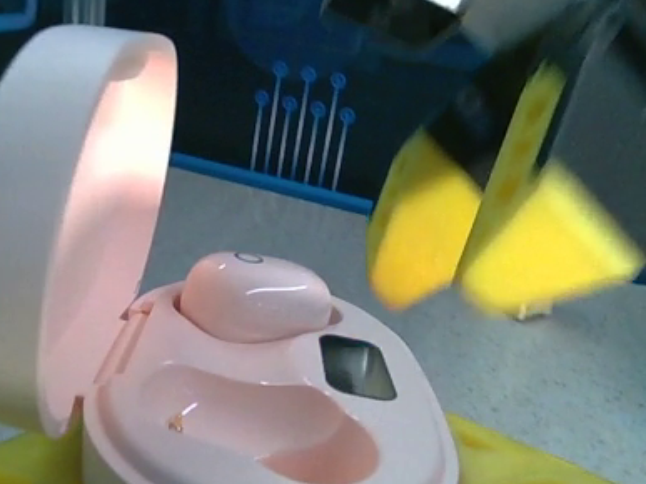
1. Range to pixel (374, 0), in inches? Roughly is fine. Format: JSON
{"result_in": 8}
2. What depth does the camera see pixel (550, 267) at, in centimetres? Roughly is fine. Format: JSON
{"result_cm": 17}
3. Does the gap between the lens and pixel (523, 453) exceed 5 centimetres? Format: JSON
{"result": true}
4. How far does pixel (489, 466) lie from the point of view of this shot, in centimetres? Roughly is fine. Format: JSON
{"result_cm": 7}
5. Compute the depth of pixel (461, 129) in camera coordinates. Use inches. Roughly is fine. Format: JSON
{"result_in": 10}
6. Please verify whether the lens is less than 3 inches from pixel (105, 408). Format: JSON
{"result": true}
